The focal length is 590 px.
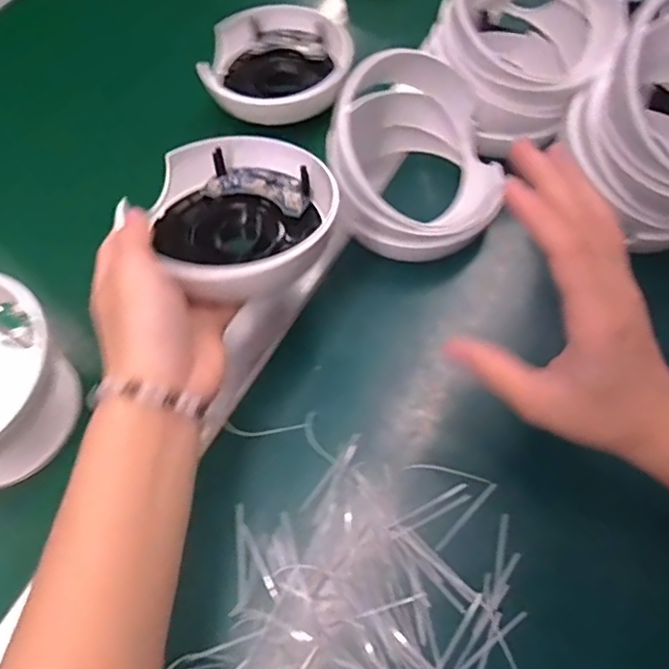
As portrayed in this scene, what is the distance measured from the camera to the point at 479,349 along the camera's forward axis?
27.5 centimetres

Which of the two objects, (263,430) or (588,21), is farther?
(588,21)

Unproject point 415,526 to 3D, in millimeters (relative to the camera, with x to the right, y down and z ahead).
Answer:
(44, 105, 322)

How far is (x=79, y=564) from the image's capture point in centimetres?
21.4

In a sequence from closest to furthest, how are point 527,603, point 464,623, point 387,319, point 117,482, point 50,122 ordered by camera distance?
point 117,482, point 464,623, point 527,603, point 387,319, point 50,122

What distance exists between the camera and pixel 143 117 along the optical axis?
70.4 centimetres

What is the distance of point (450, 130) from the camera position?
1.391 ft

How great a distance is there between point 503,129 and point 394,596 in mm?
317

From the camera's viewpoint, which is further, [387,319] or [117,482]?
[387,319]

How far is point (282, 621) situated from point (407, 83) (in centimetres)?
34.6

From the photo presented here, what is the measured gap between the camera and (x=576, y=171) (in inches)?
10.53

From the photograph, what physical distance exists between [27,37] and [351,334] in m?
0.513

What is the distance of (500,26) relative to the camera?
1.579ft

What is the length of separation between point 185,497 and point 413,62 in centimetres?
30.9

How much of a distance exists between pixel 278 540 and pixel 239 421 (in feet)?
0.252

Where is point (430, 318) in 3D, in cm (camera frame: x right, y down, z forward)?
(6.3, -1.0, 38.3)

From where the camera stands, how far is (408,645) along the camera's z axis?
29.6 centimetres

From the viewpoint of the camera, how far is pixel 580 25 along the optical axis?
1.418 ft

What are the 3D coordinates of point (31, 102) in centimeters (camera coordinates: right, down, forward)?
(-33.4, -25.5, 64.6)

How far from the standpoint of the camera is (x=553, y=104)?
397mm

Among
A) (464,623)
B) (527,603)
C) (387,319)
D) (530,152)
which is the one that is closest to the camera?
(530,152)

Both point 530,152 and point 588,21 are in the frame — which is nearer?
point 530,152

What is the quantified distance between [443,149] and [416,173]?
3.0 centimetres
